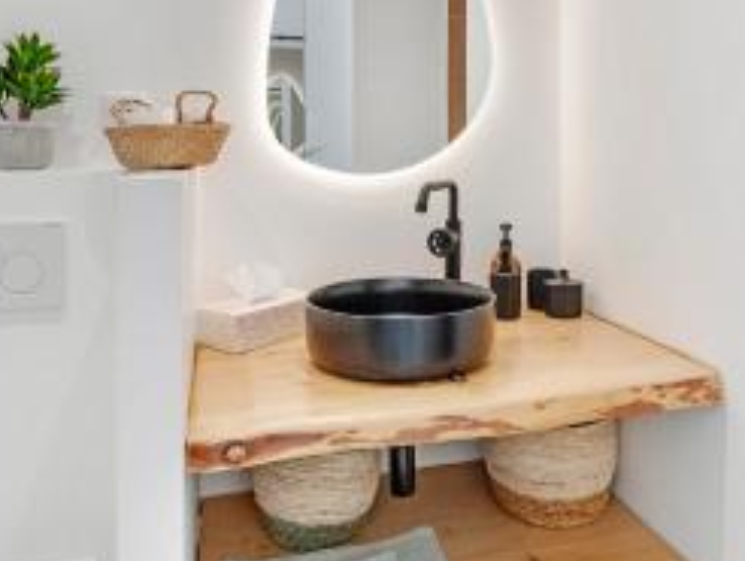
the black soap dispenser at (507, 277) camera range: 1.82 meters
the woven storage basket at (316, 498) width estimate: 0.21 meters
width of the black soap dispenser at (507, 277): 0.07 meters
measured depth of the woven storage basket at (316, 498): 1.52 meters
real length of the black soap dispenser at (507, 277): 0.20 meters
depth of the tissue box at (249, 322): 1.61 meters
